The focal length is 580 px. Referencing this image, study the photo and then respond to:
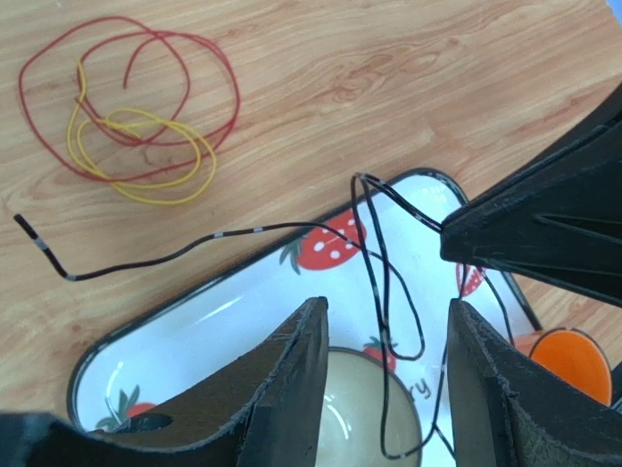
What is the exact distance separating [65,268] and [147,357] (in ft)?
0.267

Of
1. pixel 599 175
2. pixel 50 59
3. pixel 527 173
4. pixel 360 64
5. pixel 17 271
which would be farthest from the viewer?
pixel 360 64

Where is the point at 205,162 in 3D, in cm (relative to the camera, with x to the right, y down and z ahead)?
(-7.9, -5.5, 46.4)

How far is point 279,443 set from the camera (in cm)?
8.4

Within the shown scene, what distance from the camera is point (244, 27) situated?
0.505 metres

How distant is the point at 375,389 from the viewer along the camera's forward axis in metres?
0.402

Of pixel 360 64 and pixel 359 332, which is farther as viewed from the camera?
pixel 360 64

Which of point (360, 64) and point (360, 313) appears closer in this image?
point (360, 313)

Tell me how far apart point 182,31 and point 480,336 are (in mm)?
437

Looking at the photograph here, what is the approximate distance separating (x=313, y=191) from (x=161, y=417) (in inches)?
16.36

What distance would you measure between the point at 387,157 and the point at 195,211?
0.176 metres

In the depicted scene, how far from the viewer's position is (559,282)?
7.62 inches

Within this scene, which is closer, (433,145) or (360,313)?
(360,313)

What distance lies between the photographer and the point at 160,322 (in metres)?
0.411

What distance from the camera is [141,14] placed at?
47.7 cm

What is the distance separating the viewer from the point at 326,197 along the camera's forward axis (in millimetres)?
490

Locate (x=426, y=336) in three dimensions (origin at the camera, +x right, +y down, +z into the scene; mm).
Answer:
(99, 88, 485)

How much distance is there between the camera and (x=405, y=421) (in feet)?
1.297

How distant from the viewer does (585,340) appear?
43.5 cm

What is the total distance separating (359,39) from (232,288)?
0.265 m

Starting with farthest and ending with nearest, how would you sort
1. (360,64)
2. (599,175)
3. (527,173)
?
1. (360,64)
2. (527,173)
3. (599,175)

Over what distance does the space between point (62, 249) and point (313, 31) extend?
27.9 cm

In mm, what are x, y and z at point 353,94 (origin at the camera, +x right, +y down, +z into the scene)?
(40, -125, 524)
